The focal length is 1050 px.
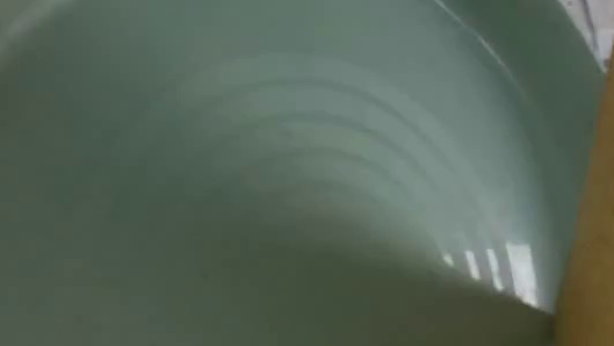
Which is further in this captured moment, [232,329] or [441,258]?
[441,258]

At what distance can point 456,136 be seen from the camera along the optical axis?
22.9 cm

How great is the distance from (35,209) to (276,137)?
0.049 meters

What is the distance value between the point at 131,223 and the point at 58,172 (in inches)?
0.60

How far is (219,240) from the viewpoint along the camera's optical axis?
0.631 feet

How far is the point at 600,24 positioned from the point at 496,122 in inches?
2.62

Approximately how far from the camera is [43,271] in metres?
0.172

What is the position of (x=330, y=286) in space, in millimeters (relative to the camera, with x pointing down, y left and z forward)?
(22, -5, 206)

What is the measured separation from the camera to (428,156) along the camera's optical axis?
8.83 inches

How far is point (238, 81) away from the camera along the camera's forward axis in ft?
0.647

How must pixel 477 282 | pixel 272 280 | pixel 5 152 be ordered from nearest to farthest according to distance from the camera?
pixel 5 152, pixel 272 280, pixel 477 282

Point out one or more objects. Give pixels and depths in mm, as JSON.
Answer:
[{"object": "plate", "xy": [186, 242], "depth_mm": 188}]

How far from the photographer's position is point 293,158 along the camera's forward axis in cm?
20.3

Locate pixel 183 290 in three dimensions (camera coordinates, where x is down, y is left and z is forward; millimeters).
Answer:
(21, 22, 187)

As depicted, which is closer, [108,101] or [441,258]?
[108,101]

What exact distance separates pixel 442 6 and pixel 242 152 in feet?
0.201

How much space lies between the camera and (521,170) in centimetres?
23.9

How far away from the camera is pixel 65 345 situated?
173 mm
